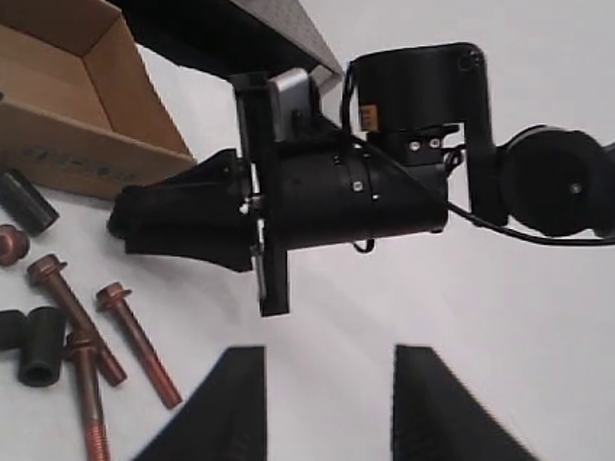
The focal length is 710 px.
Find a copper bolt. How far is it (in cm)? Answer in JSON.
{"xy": [47, 276], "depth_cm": 35.7}
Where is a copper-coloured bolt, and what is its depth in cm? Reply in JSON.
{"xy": [7, 245], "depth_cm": 34.7}
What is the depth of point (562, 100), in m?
0.835
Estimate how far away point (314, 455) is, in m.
0.466
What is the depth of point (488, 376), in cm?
83.4
